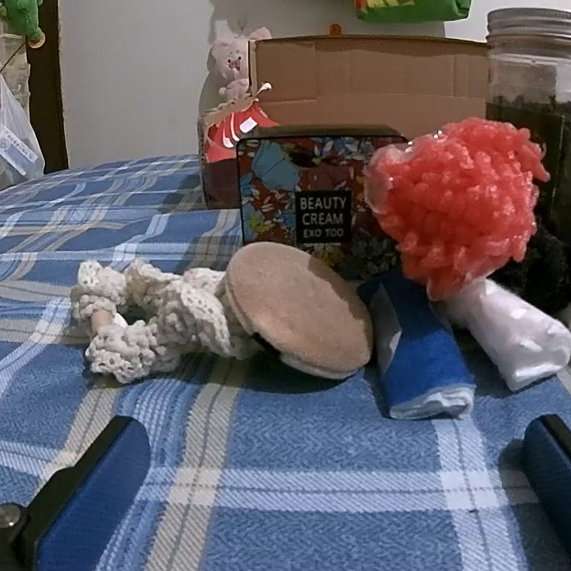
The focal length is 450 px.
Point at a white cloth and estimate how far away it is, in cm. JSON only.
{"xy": [527, 344], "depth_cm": 12.6}
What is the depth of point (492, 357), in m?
0.14
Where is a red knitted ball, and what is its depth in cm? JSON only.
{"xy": [454, 194], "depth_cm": 12.4}
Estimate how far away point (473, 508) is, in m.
0.09
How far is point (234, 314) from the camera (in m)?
0.12
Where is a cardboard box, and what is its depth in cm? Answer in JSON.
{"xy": [413, 85], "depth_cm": 49.2}
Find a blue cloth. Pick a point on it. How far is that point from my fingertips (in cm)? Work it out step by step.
Where the fingertips would meet: at (334, 409), depth ≈ 13.1 cm
Blue cloth: at (426, 380), depth ≈ 12.3 cm
Ahead = object depth − fingertip depth = 12.3 − 13.1 = -0.8 cm
Right of the fingertips ≈ 2.6 cm
Down from the fingertips ≈ -1.0 cm
Total distance = √(ahead² + right² + down²) = √((-0.8)² + 2.6² + (-1.0)²) = 2.9 cm
